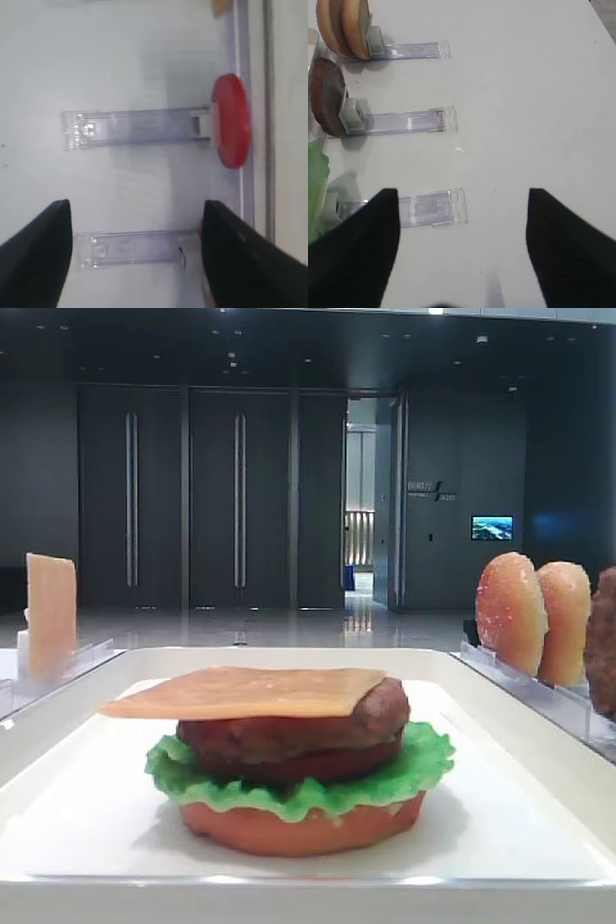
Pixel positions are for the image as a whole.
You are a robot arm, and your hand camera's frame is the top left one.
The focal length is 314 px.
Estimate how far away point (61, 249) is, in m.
0.10
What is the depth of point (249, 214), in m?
0.33
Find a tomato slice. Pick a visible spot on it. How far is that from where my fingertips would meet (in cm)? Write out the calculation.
Where the fingertips would meet: at (138, 212), depth ≈ 12.1 cm
Tomato slice: at (231, 128), depth ≈ 25.2 cm
Ahead = object depth - fingertip depth = 25.2 - 12.1 = 13.1 cm
Right of the fingertips ≈ 7.6 cm
Down from the fingertips ≈ -3.7 cm
Distance = √(ahead² + right² + down²) = √(13.1² + 7.6² + (-3.7)²) = 15.6 cm
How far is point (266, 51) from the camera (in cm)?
30.5
